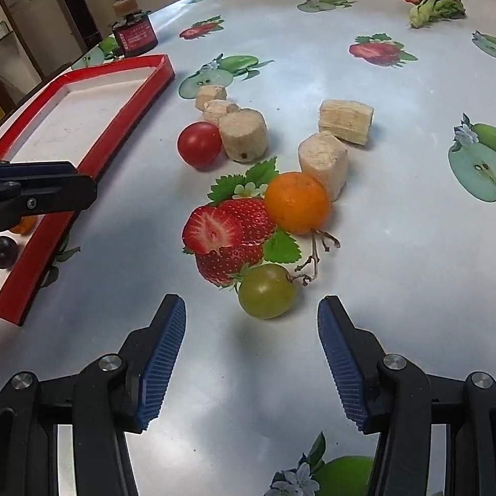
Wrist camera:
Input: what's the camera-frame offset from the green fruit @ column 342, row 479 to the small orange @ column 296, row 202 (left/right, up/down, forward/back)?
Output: 1.8 centimetres left, 12.6 centimetres up, 5.9 centimetres forward
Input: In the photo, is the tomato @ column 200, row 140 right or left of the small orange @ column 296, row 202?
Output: Left
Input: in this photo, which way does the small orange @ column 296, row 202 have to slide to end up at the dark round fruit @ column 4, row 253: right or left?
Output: Left
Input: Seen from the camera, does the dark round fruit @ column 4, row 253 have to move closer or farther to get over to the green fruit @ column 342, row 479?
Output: Closer
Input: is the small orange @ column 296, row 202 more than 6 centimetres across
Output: No
